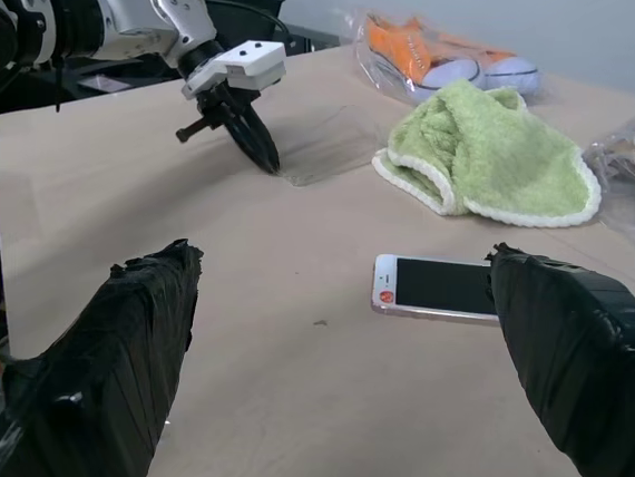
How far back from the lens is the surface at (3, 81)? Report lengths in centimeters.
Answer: 27.5 cm.
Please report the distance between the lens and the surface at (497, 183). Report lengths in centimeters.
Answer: 36.4 cm.
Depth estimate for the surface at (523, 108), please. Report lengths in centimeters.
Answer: 44.7 cm.
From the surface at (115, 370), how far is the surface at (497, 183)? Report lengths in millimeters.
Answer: 358 mm.
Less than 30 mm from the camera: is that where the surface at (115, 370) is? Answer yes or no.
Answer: No.
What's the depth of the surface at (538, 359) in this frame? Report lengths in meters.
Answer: 0.081 m.
